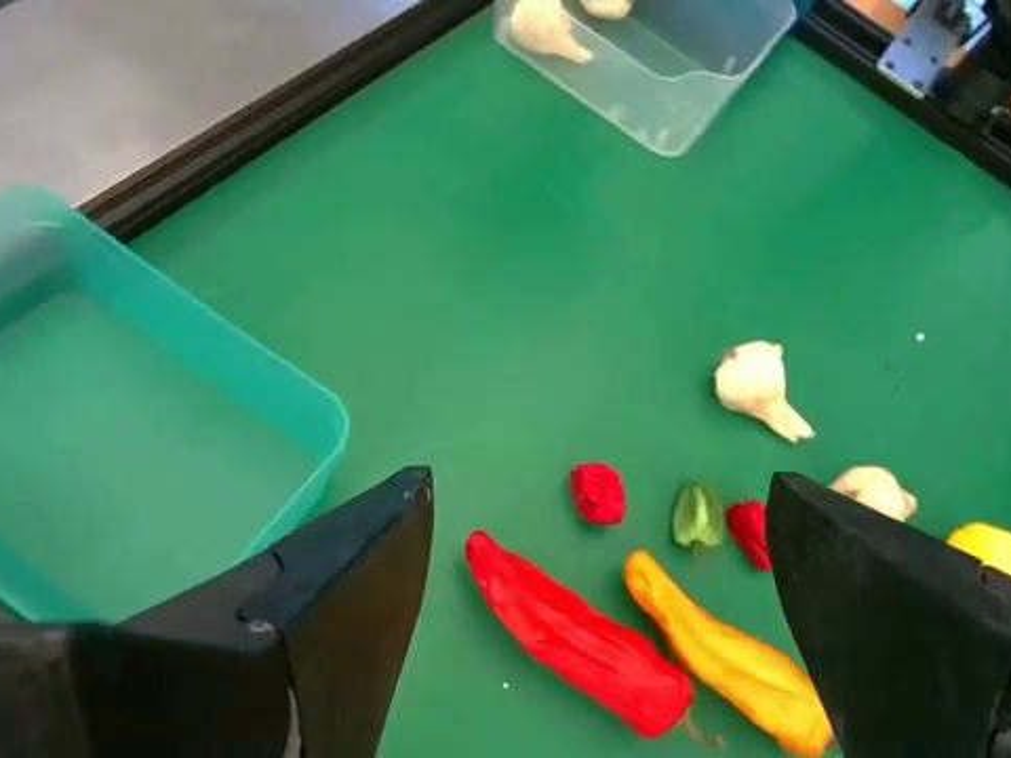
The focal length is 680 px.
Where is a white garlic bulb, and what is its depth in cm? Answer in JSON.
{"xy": [546, 43], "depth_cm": 49.2}
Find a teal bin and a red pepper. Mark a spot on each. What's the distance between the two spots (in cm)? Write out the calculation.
Teal bin: pixel (95, 445), depth ≈ 31.0 cm
Red pepper: pixel (597, 653), depth ≈ 30.3 cm
Offset in the image plane ≈ 24.6 cm
Depth offset = 31.0 − 30.3 = 0.7 cm
Distance = √(offset in the image plane² + depth offset²) = √(24.6² + 0.7²) = 24.6 cm
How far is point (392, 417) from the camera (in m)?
0.358
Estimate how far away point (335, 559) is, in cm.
7.7
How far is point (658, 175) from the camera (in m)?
0.496
